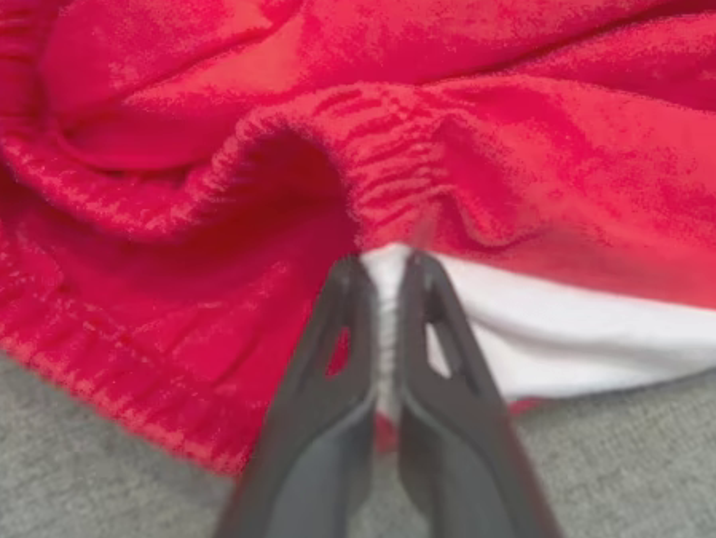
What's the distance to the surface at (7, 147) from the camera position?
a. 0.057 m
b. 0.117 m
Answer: b
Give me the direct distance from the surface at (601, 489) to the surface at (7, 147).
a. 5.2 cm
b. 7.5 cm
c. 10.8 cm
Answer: c
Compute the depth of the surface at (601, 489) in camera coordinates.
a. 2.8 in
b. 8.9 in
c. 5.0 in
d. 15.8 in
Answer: c
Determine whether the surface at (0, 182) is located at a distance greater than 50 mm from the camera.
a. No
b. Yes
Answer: b
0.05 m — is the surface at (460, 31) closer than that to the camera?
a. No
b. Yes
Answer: a
